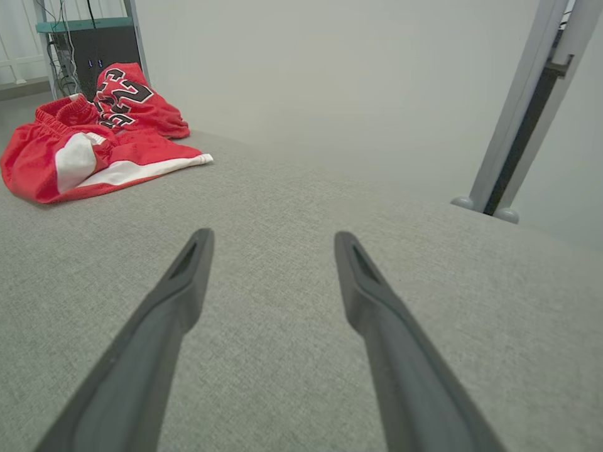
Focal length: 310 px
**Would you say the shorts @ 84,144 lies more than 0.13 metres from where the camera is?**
Yes.

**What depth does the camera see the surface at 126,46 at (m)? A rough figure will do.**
1.66 metres.

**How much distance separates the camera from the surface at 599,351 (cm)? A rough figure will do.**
20 centimetres.

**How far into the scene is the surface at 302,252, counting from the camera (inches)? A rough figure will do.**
10 inches.

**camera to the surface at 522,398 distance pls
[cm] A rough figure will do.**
17 centimetres.

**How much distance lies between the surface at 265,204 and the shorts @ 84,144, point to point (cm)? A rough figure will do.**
20 centimetres.

